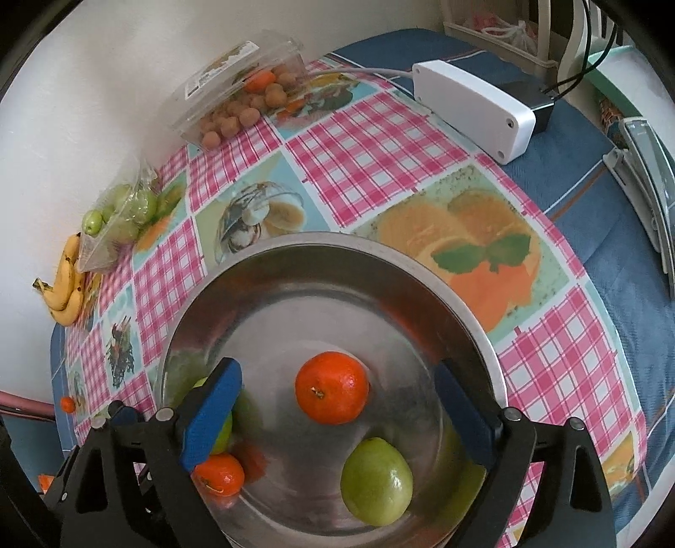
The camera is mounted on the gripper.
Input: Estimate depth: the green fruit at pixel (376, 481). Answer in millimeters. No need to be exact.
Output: 101 millimeters
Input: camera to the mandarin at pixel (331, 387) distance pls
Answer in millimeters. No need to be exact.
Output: 119 millimeters
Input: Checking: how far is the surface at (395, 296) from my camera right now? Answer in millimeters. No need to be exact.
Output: 139 millimeters
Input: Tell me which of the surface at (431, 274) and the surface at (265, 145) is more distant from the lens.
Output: the surface at (265, 145)
